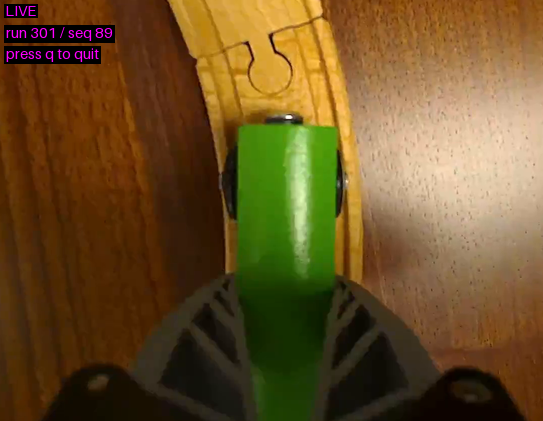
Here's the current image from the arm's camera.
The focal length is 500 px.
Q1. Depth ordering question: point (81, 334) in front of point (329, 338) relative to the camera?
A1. nope

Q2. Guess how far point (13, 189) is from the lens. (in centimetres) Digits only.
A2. 15.7

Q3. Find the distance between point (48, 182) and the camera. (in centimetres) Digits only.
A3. 15.7

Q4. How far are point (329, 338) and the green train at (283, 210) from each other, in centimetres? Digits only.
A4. 3.2

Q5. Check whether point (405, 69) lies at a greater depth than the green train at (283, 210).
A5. yep

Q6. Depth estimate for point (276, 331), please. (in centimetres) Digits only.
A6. 12.0

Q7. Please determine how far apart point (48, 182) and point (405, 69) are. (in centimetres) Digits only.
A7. 11.9

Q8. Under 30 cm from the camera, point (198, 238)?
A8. yep

